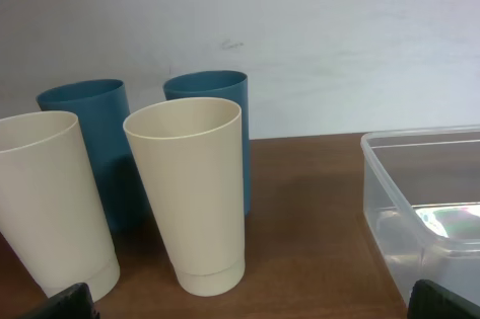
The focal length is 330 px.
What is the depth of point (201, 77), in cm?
37.8
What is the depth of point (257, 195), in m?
0.456
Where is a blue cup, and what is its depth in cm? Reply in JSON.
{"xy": [93, 99], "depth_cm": 32.6}
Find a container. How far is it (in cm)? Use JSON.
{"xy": [472, 192], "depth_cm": 38.9}
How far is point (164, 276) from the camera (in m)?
0.336
